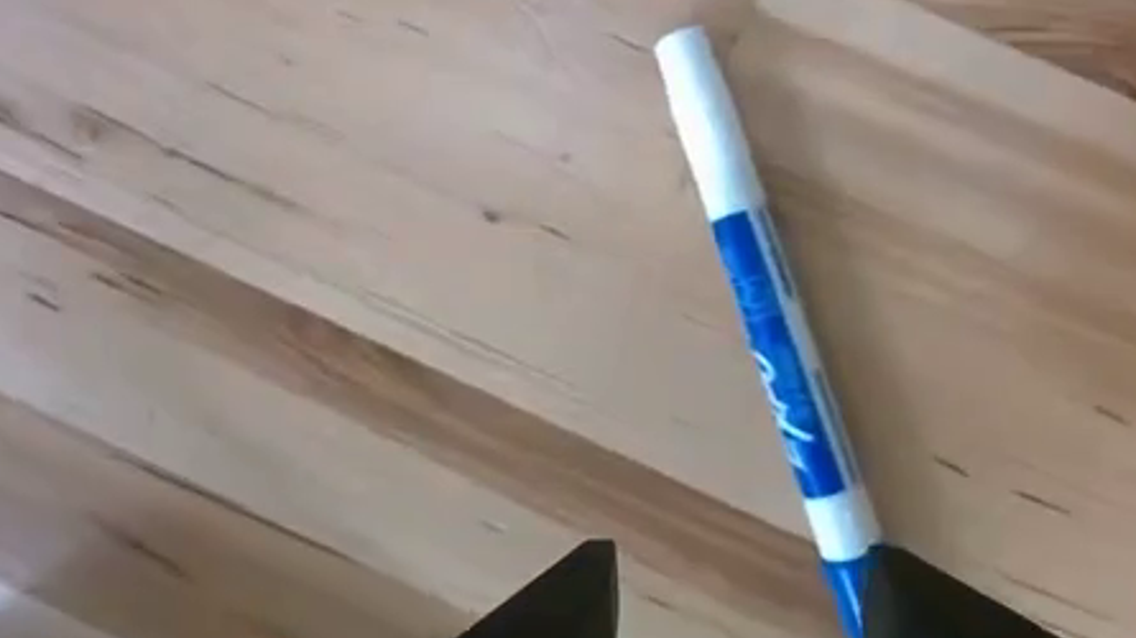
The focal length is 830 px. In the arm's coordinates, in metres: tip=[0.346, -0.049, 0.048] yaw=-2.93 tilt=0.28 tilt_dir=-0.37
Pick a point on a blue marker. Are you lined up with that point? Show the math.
Blue marker: at (700, 95)
Spot straight below the gripper: (791, 503)
Error right in the picture ≈ -0.015 m
Error up in the picture ≈ 0.069 m
Picture right, in the arm's axes = (cos(yaw), sin(yaw)) = (cos(-2.93), sin(-2.93)) = (-0.978, -0.210)
Picture up, in the arm's axes = (-sin(yaw), cos(yaw)) = (0.210, -0.978)
Move = error right · picture right + error up · picture up = -0.015 · (-0.978, -0.210) + 0.069 · (0.210, -0.978) = (0.029, -0.064) m
Goal = tip + move = (0.346, -0.049) + (0.029, -0.064) = (0.375, -0.113) m
Distance to move = √(0.029² + (-0.064)²) = 0.070 m
Lined up (within 0.02 m)? 0.070 ≥ 0.02, so no
